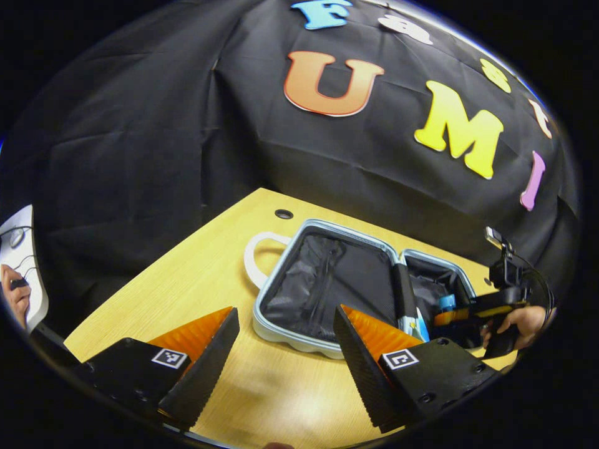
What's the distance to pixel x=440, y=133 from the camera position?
45.6 centimetres.
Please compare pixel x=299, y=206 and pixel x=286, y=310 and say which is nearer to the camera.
Pixel x=286, y=310.
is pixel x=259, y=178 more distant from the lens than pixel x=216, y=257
Yes.
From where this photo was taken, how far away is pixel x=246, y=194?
73.5 centimetres.
